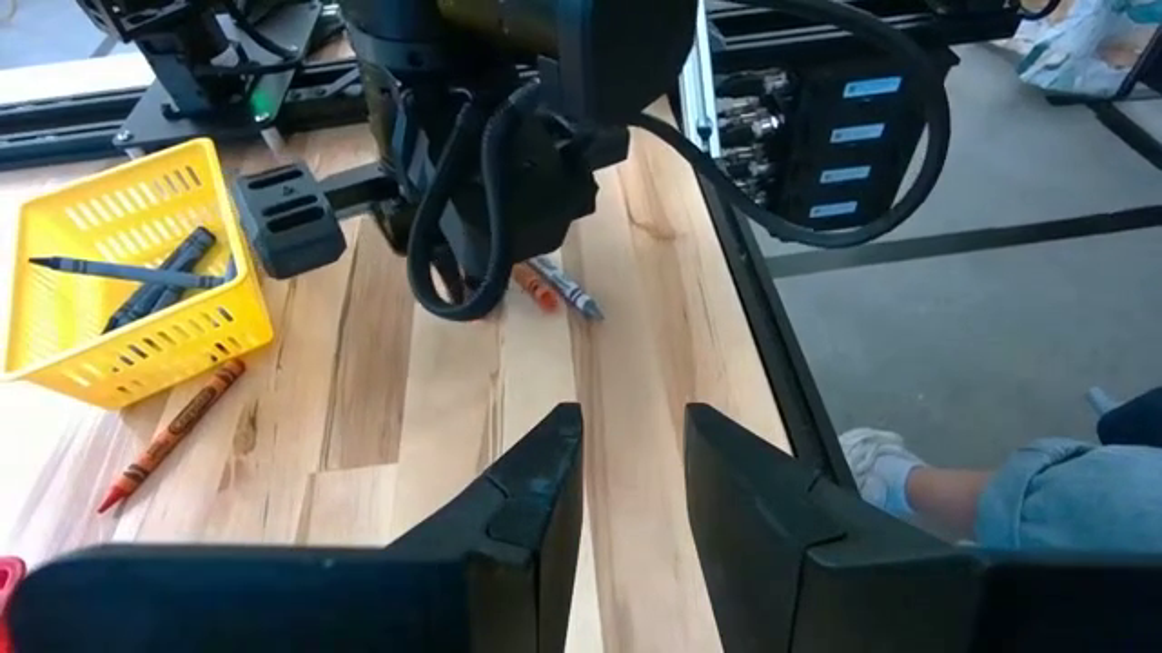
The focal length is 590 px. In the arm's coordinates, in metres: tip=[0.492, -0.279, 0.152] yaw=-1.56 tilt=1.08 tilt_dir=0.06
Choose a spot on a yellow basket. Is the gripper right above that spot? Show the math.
Yellow basket: at (118, 218)
Going straight down, the gripper lands at: (647, 650)
Gap right in the image ≈ -0.317 m
Gap up in the image ≈ 0.241 m
Image right, in the arm's axes = (cos(yaw), sin(yaw)) = (cos(-1.56), sin(-1.56)) = (0.011, -1.000)
Image up, in the arm's axes = (-sin(yaw), cos(yaw)) = (1.000, 0.011)
Move = gap right × image right + gap up × image up = -0.317 × (0.011, -1.000) + 0.241 × (1.000, 0.011) = (0.238, 0.320) m
Target = tip + move = (0.492, -0.279) + (0.238, 0.320) = (0.730, 0.041) m
Length of the move = √(0.238² + 0.320²) = 0.399 m
Lined up (within 0.02 m)? 0.399 ≥ 0.02, so no
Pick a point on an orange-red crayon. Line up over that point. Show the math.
Orange-red crayon: at (227, 372)
Going straight down, the gripper lands at: (647, 650)
Gap right in the image ≈ -0.218 m
Gap up in the image ≈ 0.136 m
Image right, in the arm's axes = (cos(yaw), sin(yaw)) = (cos(-1.56), sin(-1.56)) = (0.011, -1.000)
Image up, in the arm's axes = (-sin(yaw), cos(yaw)) = (1.000, 0.011)
Move = gap right × image right + gap up × image up = -0.218 × (0.011, -1.000) + 0.136 × (1.000, 0.011) = (0.134, 0.219) m
Target = tip + move = (0.492, -0.279) + (0.134, 0.219) = (0.626, -0.060) m
Length of the move = √(0.134² + 0.219²) = 0.257 m
Lined up before the move (within 0.02 m)? 0.257 ≥ 0.02, so no
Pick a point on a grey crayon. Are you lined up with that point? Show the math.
Grey crayon: at (567, 287)
Going straight down, the gripper lands at: (647, 650)
Gap right in the image ≈ -0.033 m
Gap up in the image ≈ 0.183 m
Image right, in the arm's axes = (cos(yaw), sin(yaw)) = (cos(-1.56), sin(-1.56)) = (0.011, -1.000)
Image up, in the arm's axes = (-sin(yaw), cos(yaw)) = (1.000, 0.011)
Move = gap right × image right + gap up × image up = -0.033 × (0.011, -1.000) + 0.183 × (1.000, 0.011) = (0.183, 0.035) m
Target = tip + move = (0.492, -0.279) + (0.183, 0.035) = (0.675, -0.244) m
Length of the move = √(0.183² + 0.035²) = 0.186 m
Lined up (within 0.02 m)? 0.186 ≥ 0.02, so no
